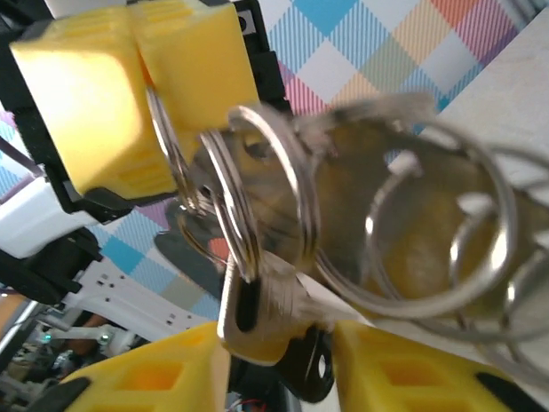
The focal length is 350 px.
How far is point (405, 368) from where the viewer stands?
0.069m

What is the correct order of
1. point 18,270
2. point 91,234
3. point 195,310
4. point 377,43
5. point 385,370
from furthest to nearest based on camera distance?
point 195,310
point 377,43
point 91,234
point 18,270
point 385,370

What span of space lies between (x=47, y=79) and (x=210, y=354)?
0.067 meters

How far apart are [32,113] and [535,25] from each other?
766 millimetres

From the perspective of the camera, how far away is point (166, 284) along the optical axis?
2.768 feet

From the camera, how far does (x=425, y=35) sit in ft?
2.189

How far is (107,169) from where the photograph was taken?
71mm

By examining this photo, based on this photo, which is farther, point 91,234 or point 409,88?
point 409,88

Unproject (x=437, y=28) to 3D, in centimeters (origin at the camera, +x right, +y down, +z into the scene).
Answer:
(31.2, -33.9, 66.4)

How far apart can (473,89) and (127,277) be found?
65.3 centimetres

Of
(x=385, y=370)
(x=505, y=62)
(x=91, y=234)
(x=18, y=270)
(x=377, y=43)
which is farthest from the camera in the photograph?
(x=377, y=43)

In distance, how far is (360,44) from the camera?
2.177 ft

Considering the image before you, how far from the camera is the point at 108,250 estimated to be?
0.796 metres

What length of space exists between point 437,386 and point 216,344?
5.0cm

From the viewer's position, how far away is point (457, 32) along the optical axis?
0.669 m

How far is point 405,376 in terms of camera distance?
68 millimetres

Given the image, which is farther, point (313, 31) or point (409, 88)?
point (409, 88)

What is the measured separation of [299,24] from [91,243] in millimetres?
516

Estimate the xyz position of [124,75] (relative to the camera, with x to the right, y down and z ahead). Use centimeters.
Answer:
(-2.7, -2.3, 6.2)

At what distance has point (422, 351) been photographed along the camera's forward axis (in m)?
0.071

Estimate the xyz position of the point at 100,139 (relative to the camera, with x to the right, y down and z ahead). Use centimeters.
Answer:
(-3.4, -1.3, 6.8)
